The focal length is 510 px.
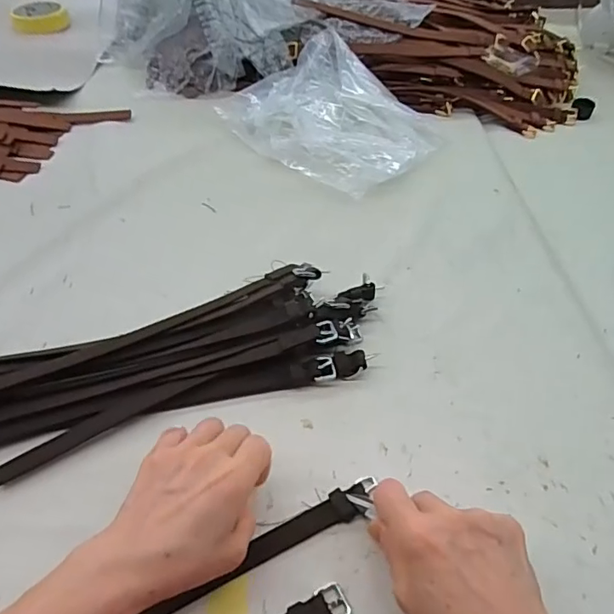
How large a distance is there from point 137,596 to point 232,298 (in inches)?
10.35

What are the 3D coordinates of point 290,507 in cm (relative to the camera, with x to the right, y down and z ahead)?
(-1.2, 13.9, 35.3)

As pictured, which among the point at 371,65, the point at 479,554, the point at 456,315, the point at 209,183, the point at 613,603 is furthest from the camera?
the point at 371,65

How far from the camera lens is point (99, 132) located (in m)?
0.662

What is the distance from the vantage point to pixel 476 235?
53.3 centimetres

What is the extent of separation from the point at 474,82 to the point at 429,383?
1.607ft

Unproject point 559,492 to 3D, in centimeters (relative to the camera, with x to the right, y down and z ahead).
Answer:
(18.1, 13.3, 36.3)

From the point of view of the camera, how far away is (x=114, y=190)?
1.916 feet

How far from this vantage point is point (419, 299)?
0.482 meters

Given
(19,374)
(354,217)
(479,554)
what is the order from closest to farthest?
(479,554) < (19,374) < (354,217)

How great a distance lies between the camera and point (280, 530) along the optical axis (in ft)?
1.107

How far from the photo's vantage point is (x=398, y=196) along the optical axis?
0.565m

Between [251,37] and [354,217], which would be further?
[251,37]

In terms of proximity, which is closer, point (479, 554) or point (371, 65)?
point (479, 554)

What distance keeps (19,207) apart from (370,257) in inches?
15.28

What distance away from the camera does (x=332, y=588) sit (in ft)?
1.037

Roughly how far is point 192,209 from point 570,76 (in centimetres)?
57.9

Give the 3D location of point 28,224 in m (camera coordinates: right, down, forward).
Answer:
(-0.299, -0.088, 0.546)

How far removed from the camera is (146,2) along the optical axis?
0.761 metres

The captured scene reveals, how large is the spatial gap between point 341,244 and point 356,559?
0.297 meters

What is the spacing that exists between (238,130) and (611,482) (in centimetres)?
54.5

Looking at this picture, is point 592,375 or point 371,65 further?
point 371,65

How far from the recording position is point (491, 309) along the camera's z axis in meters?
0.473
